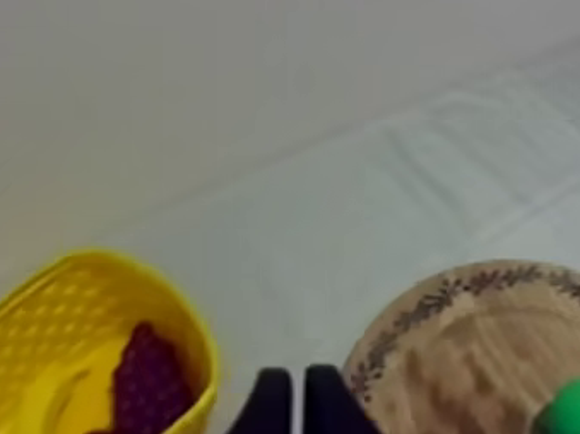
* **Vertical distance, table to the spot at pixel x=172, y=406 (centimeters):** 4.1
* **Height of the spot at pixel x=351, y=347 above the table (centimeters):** 0.0
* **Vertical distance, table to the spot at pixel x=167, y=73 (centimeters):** 15.3
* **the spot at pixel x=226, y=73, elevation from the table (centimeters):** 12.9
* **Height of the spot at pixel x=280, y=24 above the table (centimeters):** 16.1
